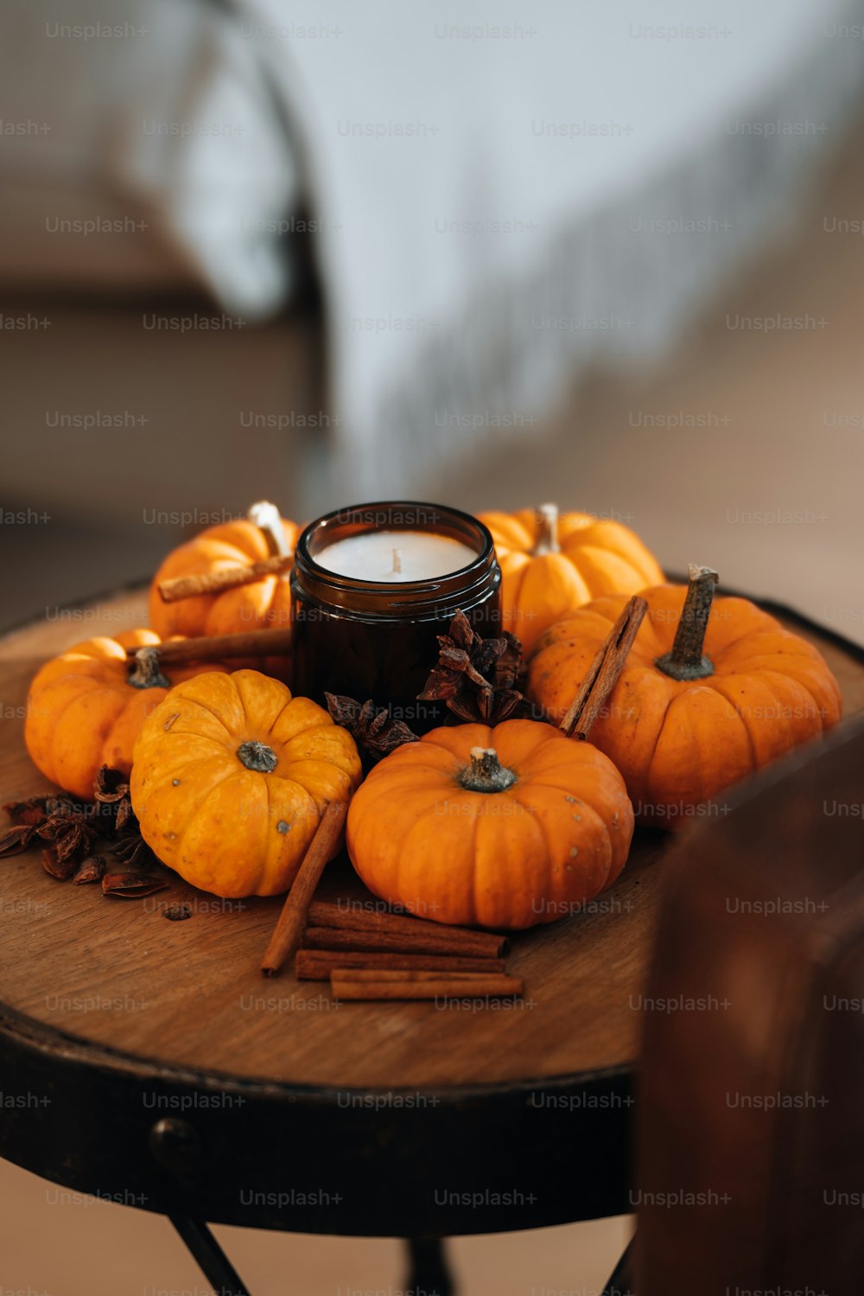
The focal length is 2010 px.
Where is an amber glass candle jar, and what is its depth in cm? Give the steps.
Pixel: (388, 609)
Edges: (308, 695), (467, 513)
Span in pixels = √((467 − 308)² + (695 − 513)²) = 242 px
Actual span ≈ 9.1 cm
Depth = focal length × actual span ÷ span in pixels = 2010 × 9.1 ÷ 242 = 75.6 cm
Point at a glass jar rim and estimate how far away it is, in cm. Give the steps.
Pixel: (394, 521)
Edges: (295, 558), (492, 547)
Span in pixels = √((492 − 295)² + (558 − 547)²) = 197 px
Actual span ≈ 7.5 cm
Depth = focal length × actual span ÷ span in pixels = 2010 × 7.5 ÷ 197 = 76.5 cm
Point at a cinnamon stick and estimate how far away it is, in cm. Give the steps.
Pixel: (385, 963)
Edges: (295, 963), (504, 963)
Span in pixels = 504 − 295 = 209 px
Actual span ≈ 7.1 cm
Depth = focal length × actual span ÷ span in pixels = 2010 × 7.1 ÷ 209 = 68.3 cm
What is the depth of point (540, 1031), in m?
0.66
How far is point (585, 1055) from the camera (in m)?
0.65
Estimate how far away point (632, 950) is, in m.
0.70
